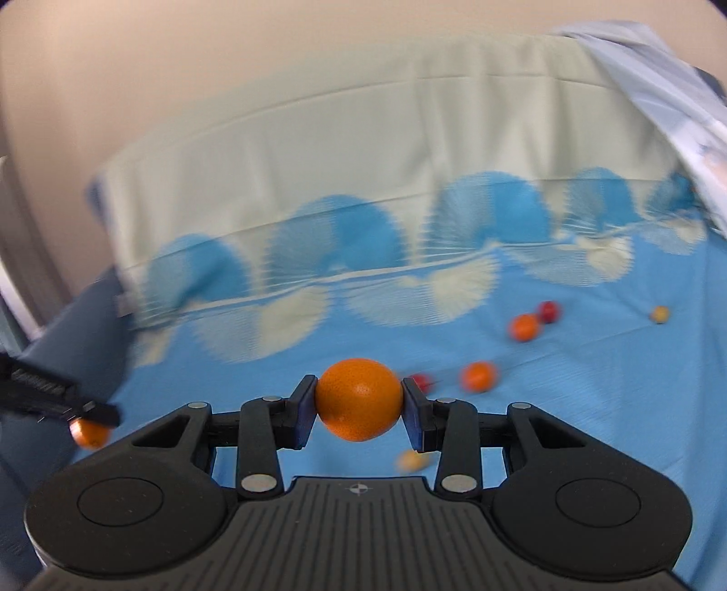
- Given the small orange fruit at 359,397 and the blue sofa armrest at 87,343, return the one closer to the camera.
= small orange fruit
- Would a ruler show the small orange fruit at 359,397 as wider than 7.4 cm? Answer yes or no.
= No
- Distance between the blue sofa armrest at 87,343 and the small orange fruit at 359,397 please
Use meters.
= 0.632
